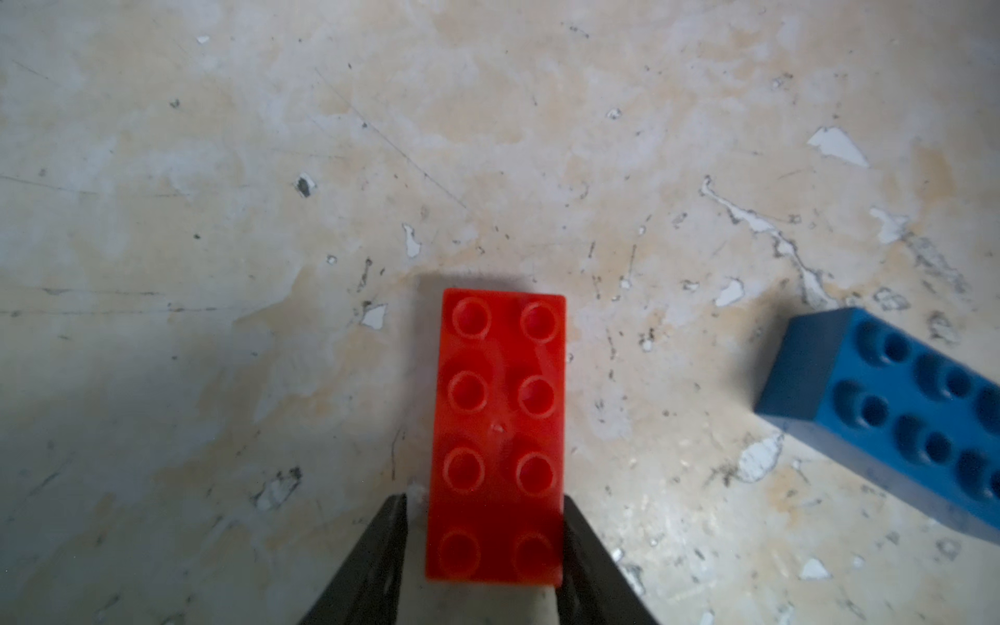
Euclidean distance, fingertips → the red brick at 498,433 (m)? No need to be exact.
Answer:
0.03 meters
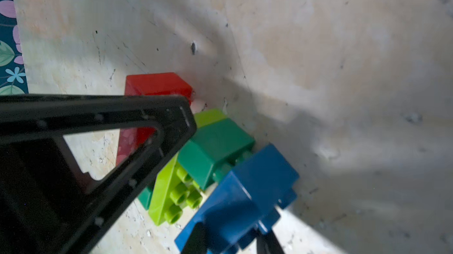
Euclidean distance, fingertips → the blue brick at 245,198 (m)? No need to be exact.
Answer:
0.03 meters
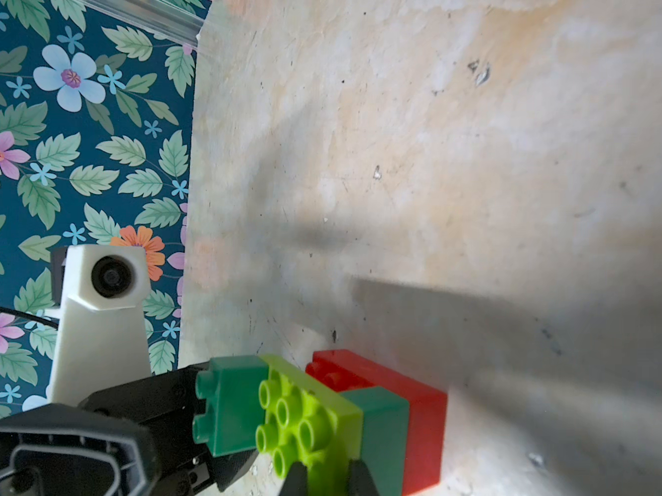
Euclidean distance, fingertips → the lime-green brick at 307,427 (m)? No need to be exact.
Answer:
0.02 meters
